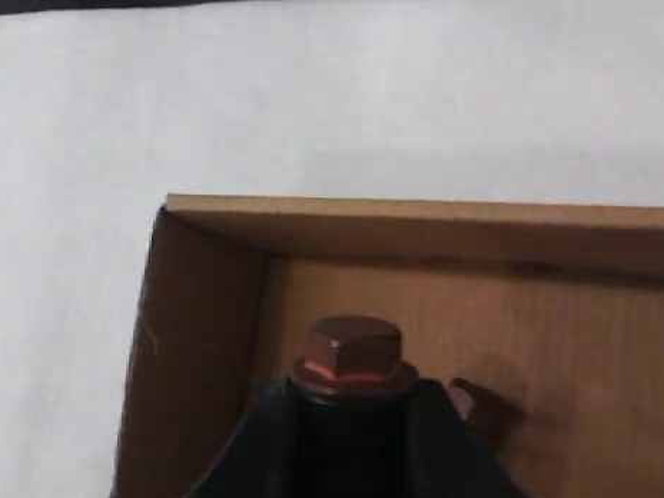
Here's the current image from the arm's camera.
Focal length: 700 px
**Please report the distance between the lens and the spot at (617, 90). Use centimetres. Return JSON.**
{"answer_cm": 19.6}

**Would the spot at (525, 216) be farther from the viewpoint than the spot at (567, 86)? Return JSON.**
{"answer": false}

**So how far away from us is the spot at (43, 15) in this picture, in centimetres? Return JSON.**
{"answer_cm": 33.1}

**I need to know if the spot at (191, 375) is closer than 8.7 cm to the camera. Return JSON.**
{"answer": false}

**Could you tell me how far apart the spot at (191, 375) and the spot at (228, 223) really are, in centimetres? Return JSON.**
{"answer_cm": 4.4}

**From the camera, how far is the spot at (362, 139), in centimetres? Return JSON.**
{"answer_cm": 23.0}

